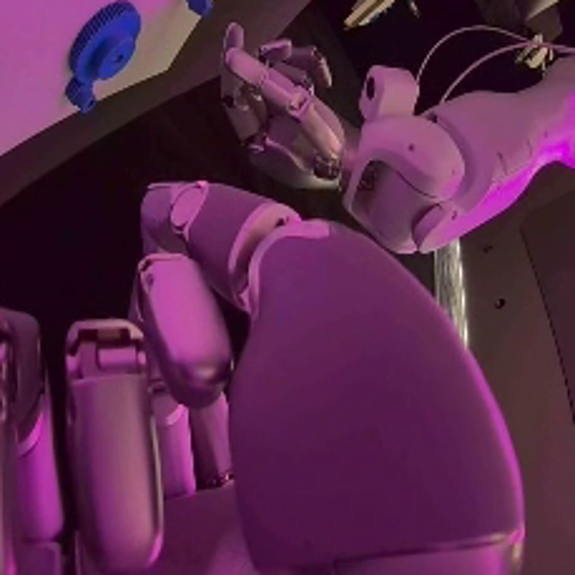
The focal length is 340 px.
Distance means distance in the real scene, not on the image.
> Report the point-to-point distance between the spot at (69,121) and the spot at (104,16). A rough figure will do. Tell me briefly.
Roughly 12cm.
> Report the point-to-point distance between the spot at (96,69) and the spot at (126,84). A rough figure will do. Tell me briefly.
Roughly 12cm.
> Report the point-to-point distance between the spot at (64,66) and the spot at (71,28). A rough figure will do. Tell me briefly.
Roughly 3cm.
> distance from camera to the spot at (64,66)? A rough figure will do. Answer in a sentence.
It's about 19cm away.
